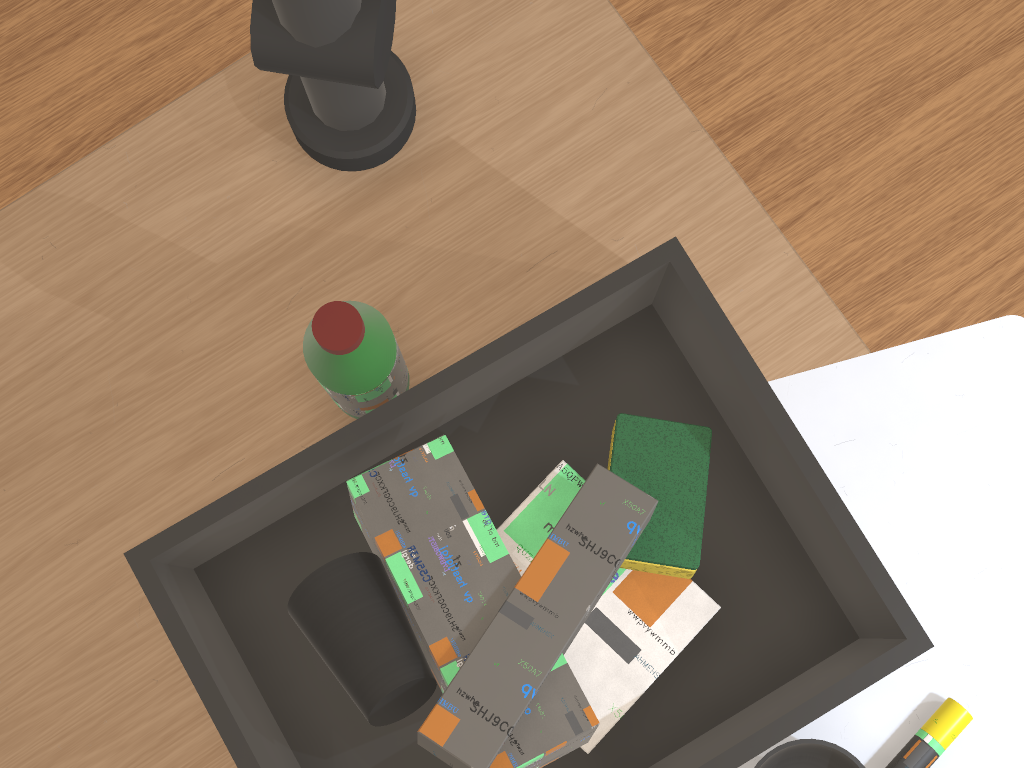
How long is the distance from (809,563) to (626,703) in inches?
6.79

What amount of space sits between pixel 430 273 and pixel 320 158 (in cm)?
11.6

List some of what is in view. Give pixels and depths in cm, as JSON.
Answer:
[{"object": "cup", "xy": [364, 636], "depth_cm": 81.2}, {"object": "box", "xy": [459, 586], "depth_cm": 82.9}]

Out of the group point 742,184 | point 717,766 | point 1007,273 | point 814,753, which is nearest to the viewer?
point 717,766

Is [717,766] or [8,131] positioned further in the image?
[8,131]

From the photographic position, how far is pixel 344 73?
2.817 feet

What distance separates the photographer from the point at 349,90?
91.6 cm

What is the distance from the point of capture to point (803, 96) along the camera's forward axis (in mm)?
1800

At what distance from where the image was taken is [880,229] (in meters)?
1.767

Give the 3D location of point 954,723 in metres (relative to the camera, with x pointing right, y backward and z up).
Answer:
(0.298, -0.924, -0.228)

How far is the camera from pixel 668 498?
89.6cm

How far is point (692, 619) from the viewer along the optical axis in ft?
2.946

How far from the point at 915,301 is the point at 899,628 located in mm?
985

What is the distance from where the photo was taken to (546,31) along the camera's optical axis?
1035 mm

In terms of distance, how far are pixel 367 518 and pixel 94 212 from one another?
0.346 metres

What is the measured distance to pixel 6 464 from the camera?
3.209ft

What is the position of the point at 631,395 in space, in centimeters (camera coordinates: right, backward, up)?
(8.5, -98.2, -0.8)

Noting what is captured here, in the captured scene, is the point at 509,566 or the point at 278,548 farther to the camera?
the point at 278,548
